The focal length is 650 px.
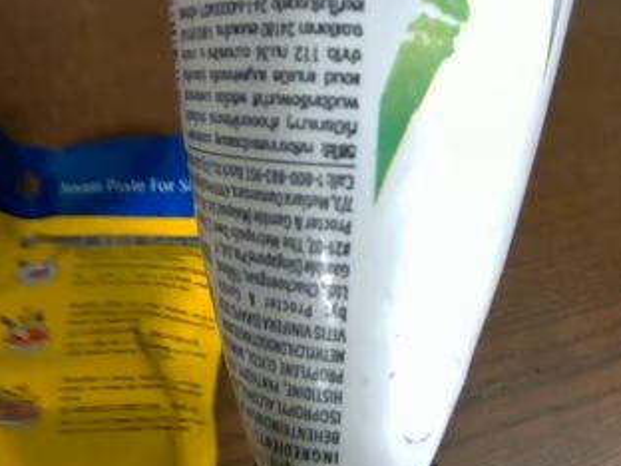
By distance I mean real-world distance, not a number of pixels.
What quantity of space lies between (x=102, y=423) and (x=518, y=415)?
0.128 meters

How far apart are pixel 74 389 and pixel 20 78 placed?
0.320ft

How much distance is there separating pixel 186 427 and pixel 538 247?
0.134 metres

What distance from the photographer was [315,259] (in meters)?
0.056

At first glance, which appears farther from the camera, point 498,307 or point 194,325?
point 498,307

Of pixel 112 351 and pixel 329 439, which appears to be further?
pixel 112 351

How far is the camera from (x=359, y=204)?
5.3 centimetres

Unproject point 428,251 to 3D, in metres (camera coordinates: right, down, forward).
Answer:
(0.010, 0.002, 0.056)

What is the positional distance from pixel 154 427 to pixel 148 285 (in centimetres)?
3.5

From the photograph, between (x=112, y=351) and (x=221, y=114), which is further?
(x=112, y=351)

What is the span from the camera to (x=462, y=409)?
0.201 meters

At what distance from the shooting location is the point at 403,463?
0.062 metres

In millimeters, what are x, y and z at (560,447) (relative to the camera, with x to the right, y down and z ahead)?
(82, 70, 206)

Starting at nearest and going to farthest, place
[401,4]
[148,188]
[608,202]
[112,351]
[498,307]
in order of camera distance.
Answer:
[401,4] → [112,351] → [148,188] → [498,307] → [608,202]

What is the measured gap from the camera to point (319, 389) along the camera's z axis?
5.9cm

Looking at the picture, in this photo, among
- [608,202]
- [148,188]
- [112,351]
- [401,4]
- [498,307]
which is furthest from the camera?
[608,202]

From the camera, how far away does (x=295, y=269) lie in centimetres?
5.7

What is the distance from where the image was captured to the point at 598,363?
217 millimetres

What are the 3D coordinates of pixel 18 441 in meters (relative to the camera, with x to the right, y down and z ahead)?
(-0.065, 0.046, 0.147)

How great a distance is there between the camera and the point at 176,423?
0.527 feet

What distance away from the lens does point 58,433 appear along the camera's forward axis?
0.492 feet

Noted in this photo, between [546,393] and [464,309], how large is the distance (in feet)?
0.557
